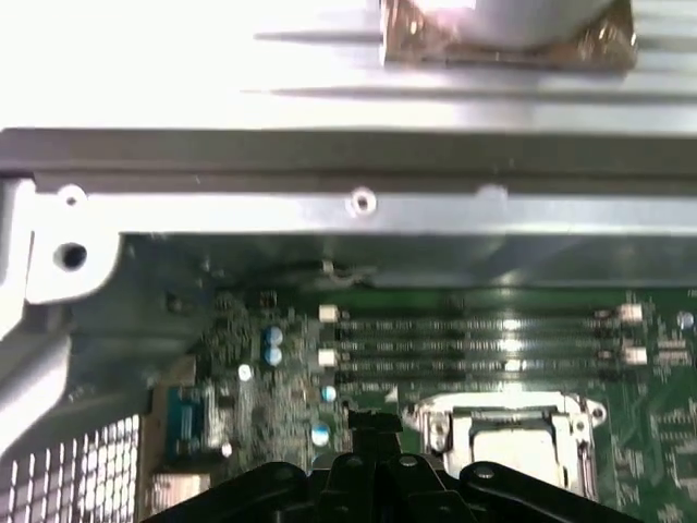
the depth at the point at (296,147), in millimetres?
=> 76
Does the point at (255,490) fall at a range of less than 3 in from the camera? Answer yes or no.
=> no
